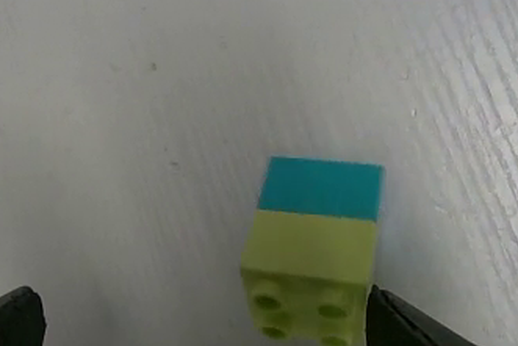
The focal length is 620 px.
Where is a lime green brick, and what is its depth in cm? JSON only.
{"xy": [307, 262], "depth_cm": 15.1}
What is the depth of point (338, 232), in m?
0.15
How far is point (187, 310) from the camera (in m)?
0.21
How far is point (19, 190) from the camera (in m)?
0.22
